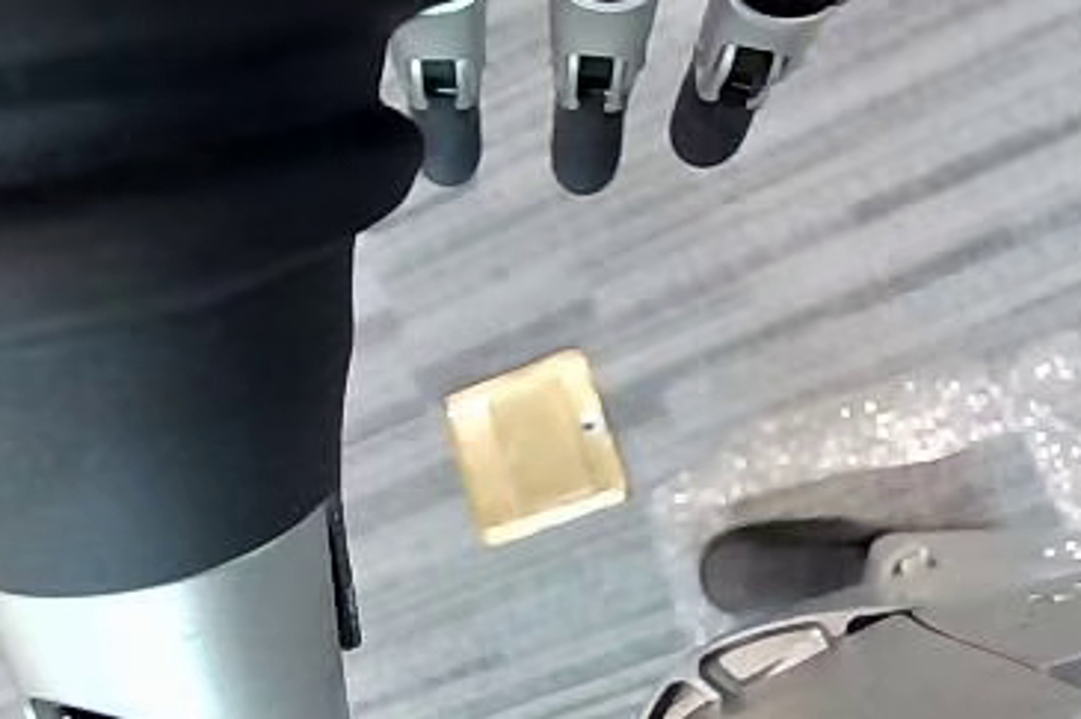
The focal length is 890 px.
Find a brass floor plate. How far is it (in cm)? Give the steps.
Position in the image: (534, 442)
Edge pixels: (508, 374), (558, 526)
Apparent span = √((558 - 508)² + (526 - 374)²) = 160 px
Real span ≈ 11.5 cm
Distance = focal length × real span / apparent span = 890 × 11.5 / 160 = 64.0 cm
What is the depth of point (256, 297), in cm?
6.2
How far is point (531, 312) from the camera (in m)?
0.661
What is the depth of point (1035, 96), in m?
0.591
